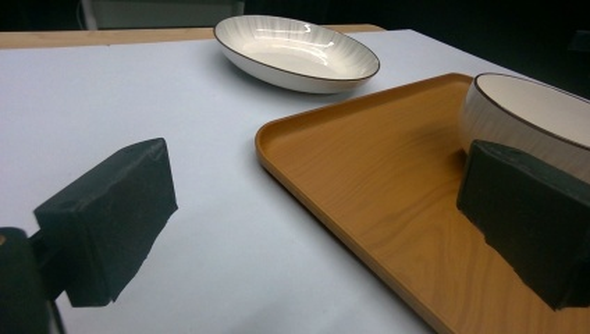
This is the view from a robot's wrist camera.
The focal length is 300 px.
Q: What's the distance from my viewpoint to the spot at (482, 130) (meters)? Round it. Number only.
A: 0.21
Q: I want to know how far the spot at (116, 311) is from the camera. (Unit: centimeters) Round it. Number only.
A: 12
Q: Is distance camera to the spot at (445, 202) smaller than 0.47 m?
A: Yes.
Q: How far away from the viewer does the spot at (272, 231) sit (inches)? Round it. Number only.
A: 6
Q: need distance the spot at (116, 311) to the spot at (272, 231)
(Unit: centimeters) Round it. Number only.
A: 8
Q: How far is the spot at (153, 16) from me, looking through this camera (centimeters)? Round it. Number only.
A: 146
